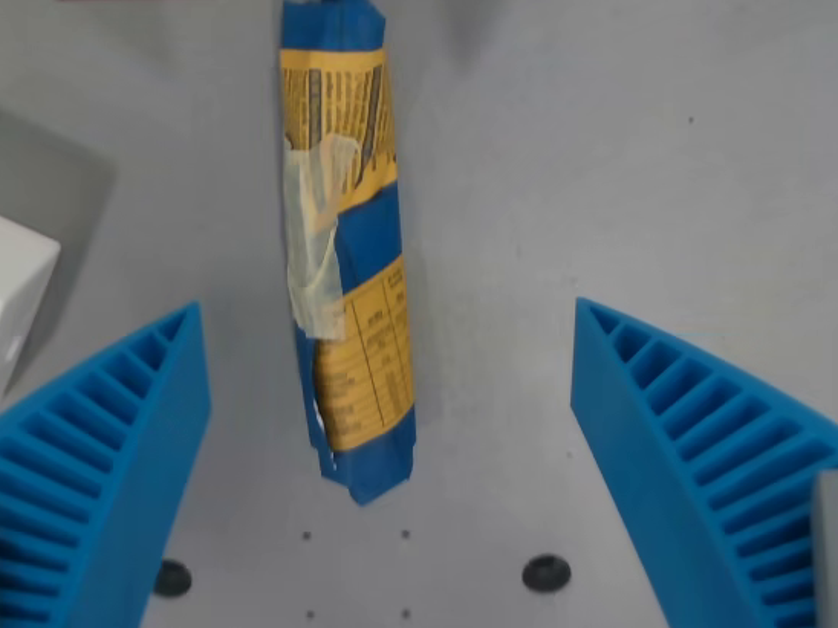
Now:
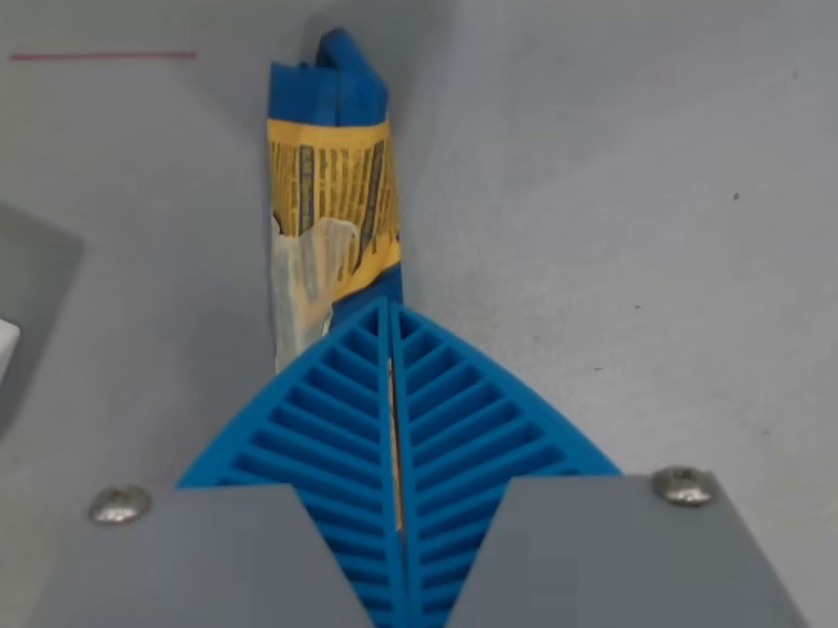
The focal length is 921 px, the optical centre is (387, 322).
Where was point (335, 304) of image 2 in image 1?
[340, 215]
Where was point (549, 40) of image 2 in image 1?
out of view
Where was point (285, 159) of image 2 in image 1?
[296, 83]
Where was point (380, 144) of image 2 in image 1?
[378, 68]
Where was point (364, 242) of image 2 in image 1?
[365, 159]
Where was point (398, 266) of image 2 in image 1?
[394, 184]
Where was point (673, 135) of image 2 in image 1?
[638, 64]
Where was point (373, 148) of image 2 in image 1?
[372, 72]
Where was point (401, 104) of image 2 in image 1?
[397, 38]
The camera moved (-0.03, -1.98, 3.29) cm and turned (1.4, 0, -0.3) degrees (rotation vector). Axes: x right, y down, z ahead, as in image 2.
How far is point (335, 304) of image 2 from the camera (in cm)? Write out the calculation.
Same point in image 1: (340, 215)
Lens distortion: small
With the camera's turn undone = (340, 215) rotated by (-1.4, 0, 0.3) degrees = (341, 238)
Parallax in y = 238 - 304 = -66 px
Pixels from centre = 238 - 322 = -84 px
Depth = (focal length × move down - pixels from centre × move ahead) / parallax = (921 × (-1.98) - (-84) × 3.29) / (-66) = (-1823.58 - (-276.36)) / (-66) = -1547.22 / (-66) = 23.4 cm
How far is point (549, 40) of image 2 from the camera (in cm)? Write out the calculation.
Same point in image 1: out of view, so can't triangulate
Depth by eye ≈ 22.8 cm
